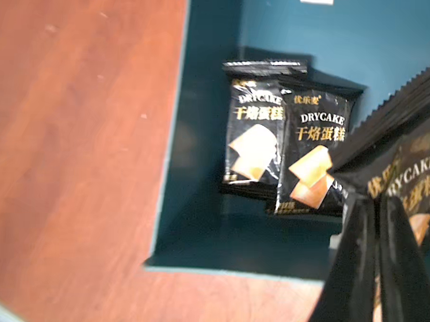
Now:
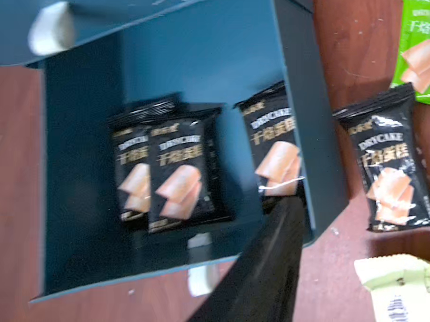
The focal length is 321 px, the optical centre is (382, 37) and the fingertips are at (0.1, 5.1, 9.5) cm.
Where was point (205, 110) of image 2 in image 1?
[345, 88]
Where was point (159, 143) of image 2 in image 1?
[300, 112]
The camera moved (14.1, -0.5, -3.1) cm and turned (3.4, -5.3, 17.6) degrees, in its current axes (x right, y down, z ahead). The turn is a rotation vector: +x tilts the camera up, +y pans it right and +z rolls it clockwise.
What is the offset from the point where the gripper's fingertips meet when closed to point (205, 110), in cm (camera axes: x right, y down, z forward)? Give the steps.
Same point in image 1: (345, 88)
Lens distortion: small
Corrected for the turn = (345, 88) rotated by (-3.4, 5.3, -17.6) degrees = (394, 112)
Shift in x = 394 - 205 = 189 px
Pixels from centre = 394 - 382 = 12 px
Depth = (focal length × move right - pixels from centre × move ahead) / shift = (321 × 14.1 - 12 × (-3.1)) / 189 = (4526.1 - (-37.2)) / 189 = 4563.3 / 189 = 24.1 cm
Right of the camera ≈ -13.3 cm
Down from the camera ≈ 5.2 cm
Offset = (right, down, depth) - fingertips = (-13.3, 5.2, 24.1) - (0.1, 5.1, 9.5) = (-13.4, 0.1, 14.6) cm
Is that point where the fingertips would close? no
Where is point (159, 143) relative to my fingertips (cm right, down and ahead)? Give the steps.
Same point in image 1: (300, 112)
Lens distortion: small
Corrected for the turn = (300, 112) rotated by (-3.4, 5.3, -17.6) degrees = (359, 148)
Shift in x = 359 - 159 = 200 px
Pixels from centre = 359 - 382 = -23 px
Depth = (focal length × move right - pixels from centre × move ahead) / shift = (321 × 14.1 - (-23) × (-3.1)) / 200 = (4526.1 - 71.3) / 200 = 4454.8 / 200 = 22.3 cm
Right of the camera ≈ -15.5 cm
Down from the camera ≈ 6.9 cm
Offset = (right, down, depth) - fingertips = (-15.5, 6.9, 22.3) - (0.1, 5.1, 9.5) = (-15.6, 1.8, 12.8) cm
Is that point where the fingertips would close? no
